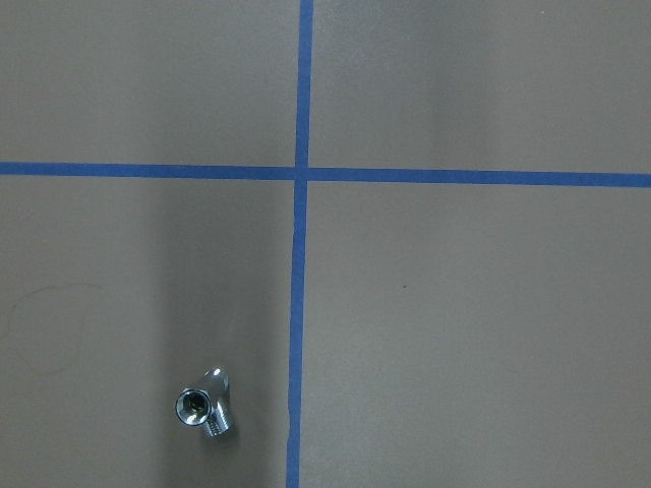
What's the camera depth reading for the pipe at column 206, row 406?
31.9 cm
Is the camera more than 82 cm away from pixel column 108, row 267? Answer yes or no.
no
Measure the straight-line distance from pixel column 227, row 369 to the pipe at column 206, row 406.
5.0 cm
How far off is pixel column 227, row 369 from whoever took this picture?
36.7 cm
I need to know if pixel column 427, row 218 is closer than 30 cm to the camera. Answer yes or no.
no
What is the direct line distance between pixel column 425, row 325 and pixel column 108, row 267?
25.2 cm
How far off is pixel column 427, row 218 from pixel column 259, row 265?
13.5 cm
Next, the distance between pixel column 204, row 149 and pixel column 633, row 27.
33.8 cm
